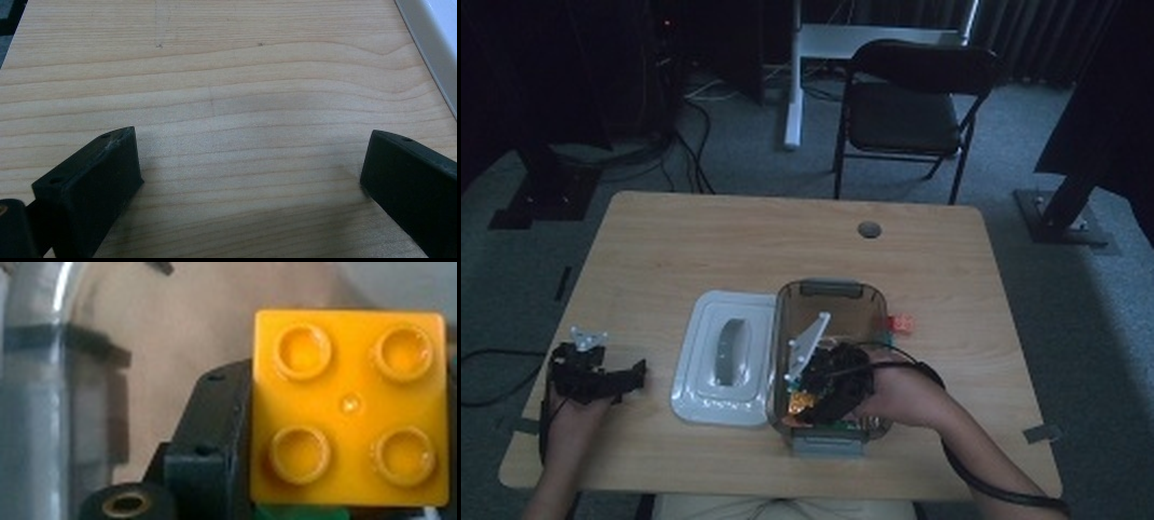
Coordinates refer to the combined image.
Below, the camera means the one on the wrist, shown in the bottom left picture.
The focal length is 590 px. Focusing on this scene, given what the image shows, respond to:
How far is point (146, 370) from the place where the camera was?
112mm

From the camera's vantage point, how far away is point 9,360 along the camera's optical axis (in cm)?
8.6

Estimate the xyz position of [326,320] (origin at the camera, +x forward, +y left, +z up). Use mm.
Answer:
(97, -17, 12)

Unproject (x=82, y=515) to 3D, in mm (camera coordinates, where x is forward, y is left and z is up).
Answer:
(70, 17, -14)

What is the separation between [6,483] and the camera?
0.094 m

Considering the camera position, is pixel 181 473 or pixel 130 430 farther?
pixel 130 430

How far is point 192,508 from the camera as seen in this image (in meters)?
0.075

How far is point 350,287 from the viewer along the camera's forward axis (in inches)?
7.90

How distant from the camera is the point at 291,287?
0.205 m

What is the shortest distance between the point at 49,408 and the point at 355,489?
4.9 centimetres

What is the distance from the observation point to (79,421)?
0.304ft

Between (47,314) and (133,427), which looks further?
(133,427)

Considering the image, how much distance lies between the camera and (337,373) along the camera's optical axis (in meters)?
0.096

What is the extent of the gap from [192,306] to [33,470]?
48 mm

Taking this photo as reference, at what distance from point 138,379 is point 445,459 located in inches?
2.20
